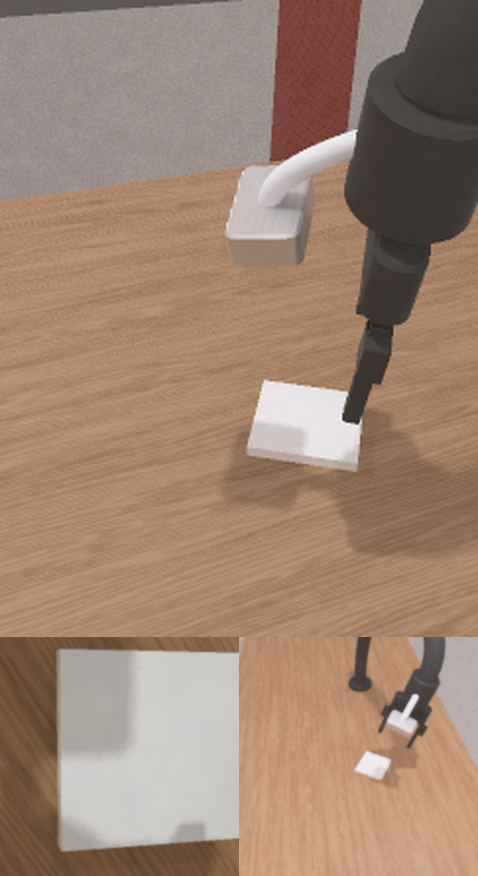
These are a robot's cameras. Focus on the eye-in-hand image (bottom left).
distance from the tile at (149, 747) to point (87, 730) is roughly 2.8 cm
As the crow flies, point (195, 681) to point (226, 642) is 2.6 cm.
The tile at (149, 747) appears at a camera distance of 21.1 cm.
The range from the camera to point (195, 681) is 21.3 cm.
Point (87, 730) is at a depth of 20.2 cm.
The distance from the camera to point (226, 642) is 22.3 cm.
